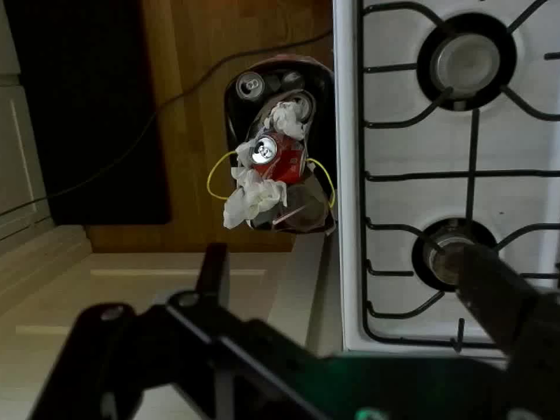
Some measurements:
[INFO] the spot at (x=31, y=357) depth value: 105 centimeters
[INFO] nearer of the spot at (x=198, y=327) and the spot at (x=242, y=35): the spot at (x=198, y=327)
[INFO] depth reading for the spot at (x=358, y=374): 9 centimeters
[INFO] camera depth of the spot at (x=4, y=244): 150 centimeters
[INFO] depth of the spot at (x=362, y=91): 48 centimeters
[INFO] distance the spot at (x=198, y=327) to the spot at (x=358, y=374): 4 centimeters
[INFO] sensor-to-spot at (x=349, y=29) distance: 46 centimeters
